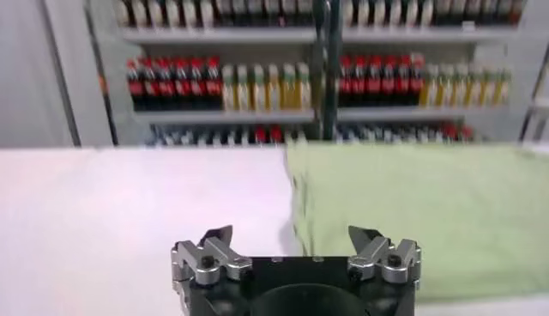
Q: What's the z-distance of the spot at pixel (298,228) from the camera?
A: 33.5 cm
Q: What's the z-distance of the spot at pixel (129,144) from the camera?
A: 137.5 cm
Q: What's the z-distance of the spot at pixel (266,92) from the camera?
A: 121.1 cm
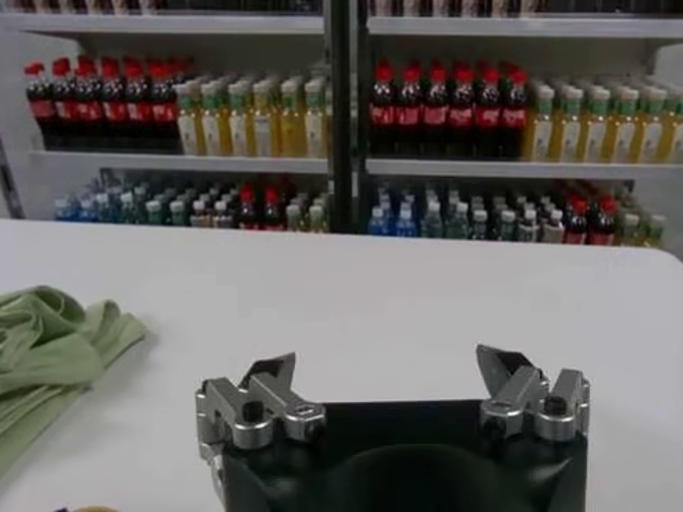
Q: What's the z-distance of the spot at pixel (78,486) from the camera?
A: 29.3 cm
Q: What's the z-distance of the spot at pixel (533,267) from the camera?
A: 52.0 cm
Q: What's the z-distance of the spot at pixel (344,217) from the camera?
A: 127.8 cm
